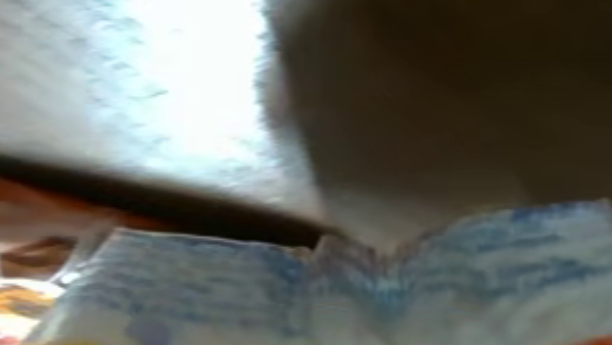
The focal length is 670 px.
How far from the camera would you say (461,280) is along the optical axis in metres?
0.074

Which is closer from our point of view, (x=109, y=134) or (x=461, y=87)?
(x=461, y=87)

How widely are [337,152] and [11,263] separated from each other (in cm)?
6.9

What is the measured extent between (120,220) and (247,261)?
6.0 cm

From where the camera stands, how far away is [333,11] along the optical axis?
92 millimetres

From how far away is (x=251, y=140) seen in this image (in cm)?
11.2

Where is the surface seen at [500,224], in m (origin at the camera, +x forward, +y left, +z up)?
(0.081, -0.024, -0.006)

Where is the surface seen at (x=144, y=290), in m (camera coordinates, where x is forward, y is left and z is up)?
(0.072, 0.017, -0.012)

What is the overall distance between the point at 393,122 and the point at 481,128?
1.4 centimetres

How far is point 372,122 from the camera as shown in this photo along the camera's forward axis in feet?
0.341

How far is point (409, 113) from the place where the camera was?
0.101 metres

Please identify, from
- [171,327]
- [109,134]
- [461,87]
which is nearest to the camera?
[171,327]

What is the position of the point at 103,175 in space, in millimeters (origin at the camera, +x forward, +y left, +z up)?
(126, 37, 0)

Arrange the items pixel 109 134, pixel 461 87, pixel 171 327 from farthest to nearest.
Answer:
pixel 109 134 → pixel 461 87 → pixel 171 327

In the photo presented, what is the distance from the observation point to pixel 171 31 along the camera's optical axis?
0.101 meters

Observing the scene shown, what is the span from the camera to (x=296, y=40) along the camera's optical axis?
9.7cm

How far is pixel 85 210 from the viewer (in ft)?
0.431

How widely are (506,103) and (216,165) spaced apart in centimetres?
5.1

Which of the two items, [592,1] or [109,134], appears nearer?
[592,1]

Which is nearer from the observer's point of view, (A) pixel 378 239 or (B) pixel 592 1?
(B) pixel 592 1

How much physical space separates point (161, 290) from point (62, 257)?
2.64 inches

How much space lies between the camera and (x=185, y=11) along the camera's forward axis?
0.098 meters
